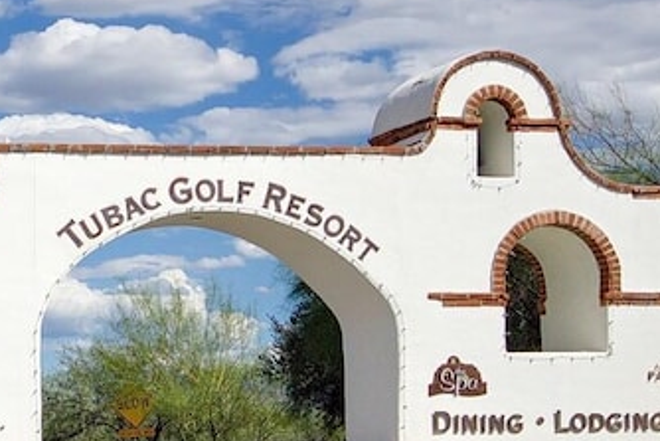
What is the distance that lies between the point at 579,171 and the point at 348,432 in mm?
5980

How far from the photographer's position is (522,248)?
3342 centimetres

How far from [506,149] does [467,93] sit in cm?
137

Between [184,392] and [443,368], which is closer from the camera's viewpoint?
[443,368]

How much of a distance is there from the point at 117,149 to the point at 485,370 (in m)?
7.06

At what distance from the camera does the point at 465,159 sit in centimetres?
3055

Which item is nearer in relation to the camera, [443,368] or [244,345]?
[443,368]

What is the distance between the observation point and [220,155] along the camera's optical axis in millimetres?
29312

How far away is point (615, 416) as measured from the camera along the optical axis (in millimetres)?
31003

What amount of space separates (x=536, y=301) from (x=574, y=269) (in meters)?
5.33

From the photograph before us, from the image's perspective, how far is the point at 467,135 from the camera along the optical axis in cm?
3053

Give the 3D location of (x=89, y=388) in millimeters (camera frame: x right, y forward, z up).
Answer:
(-6818, 52085, -4769)

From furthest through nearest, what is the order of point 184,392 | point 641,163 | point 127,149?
point 184,392
point 641,163
point 127,149

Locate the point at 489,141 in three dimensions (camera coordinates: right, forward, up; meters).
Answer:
(2.74, 31.60, 1.36)

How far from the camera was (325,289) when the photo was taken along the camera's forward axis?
105 feet

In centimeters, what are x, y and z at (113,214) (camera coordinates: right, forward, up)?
(-340, 2873, 9)

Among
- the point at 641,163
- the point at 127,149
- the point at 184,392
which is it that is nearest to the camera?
the point at 127,149

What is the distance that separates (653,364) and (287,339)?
42.5 feet

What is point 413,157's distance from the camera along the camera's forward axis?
3035 cm

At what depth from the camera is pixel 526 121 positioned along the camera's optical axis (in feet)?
101

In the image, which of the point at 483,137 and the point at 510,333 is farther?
the point at 510,333

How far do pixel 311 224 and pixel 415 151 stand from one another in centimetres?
222

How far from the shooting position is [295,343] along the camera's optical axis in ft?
138
